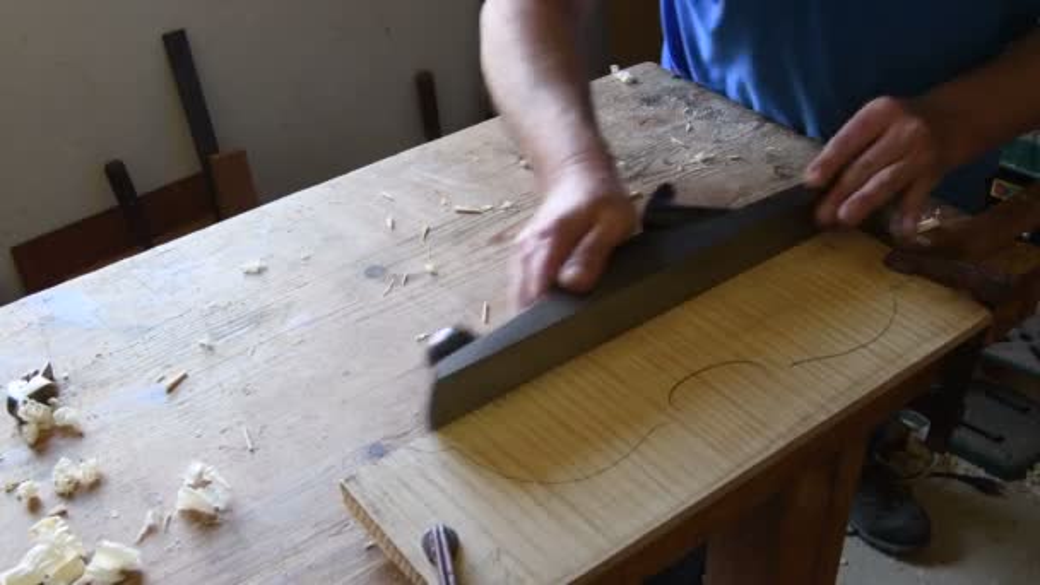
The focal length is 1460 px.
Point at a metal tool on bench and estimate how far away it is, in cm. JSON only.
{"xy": [616, 295], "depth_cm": 136.7}
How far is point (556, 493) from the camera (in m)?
1.244
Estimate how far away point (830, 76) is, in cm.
168.8
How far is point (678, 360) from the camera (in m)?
1.365
